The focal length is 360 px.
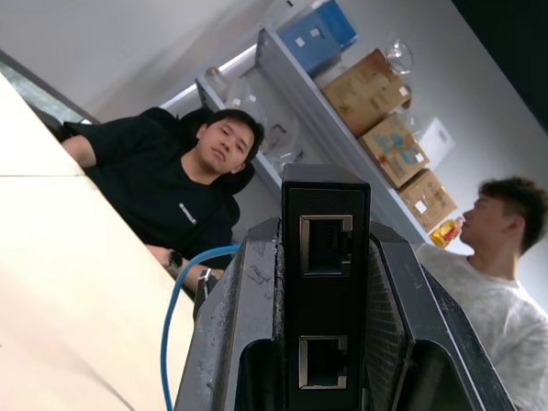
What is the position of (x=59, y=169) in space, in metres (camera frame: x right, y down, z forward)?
(-0.348, -0.059, 0.591)

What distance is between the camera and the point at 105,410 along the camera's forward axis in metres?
0.296

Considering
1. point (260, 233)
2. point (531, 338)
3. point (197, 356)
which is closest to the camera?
point (197, 356)

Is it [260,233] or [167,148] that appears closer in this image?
[260,233]

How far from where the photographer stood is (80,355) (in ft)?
1.033

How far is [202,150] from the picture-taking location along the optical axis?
41.24 inches

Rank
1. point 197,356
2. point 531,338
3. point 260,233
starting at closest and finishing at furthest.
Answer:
1. point 197,356
2. point 260,233
3. point 531,338

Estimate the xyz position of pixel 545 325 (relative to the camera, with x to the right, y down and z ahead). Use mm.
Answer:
(682, 302, 886)

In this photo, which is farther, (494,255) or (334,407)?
(494,255)

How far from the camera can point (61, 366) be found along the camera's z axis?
28.8cm

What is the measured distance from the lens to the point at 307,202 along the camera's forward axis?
0.269 feet

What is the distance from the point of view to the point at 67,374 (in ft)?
0.940

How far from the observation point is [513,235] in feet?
3.116

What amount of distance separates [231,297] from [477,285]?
1059 mm

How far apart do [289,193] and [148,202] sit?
3.262 ft

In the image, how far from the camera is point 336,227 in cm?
8.2

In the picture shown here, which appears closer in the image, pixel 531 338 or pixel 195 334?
pixel 195 334

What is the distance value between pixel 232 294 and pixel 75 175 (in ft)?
2.237

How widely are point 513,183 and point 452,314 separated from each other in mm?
1097

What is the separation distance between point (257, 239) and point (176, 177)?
3.342 feet

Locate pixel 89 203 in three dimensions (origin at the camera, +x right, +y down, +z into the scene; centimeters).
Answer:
(-31.0, -0.4, 61.4)

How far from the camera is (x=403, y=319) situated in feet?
0.203
